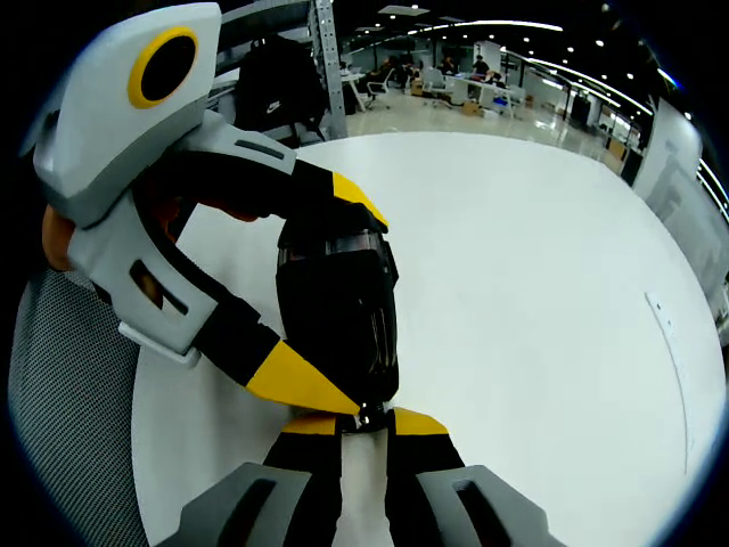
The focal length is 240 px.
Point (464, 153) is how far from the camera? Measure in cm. 33.3 cm.
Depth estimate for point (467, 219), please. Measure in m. 0.224 m.
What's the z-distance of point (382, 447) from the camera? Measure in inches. 4.5 in.
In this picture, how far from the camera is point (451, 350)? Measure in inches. 5.8 in.
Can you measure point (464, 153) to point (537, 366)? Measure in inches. 13.6 in.
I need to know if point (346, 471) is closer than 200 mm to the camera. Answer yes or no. Yes.
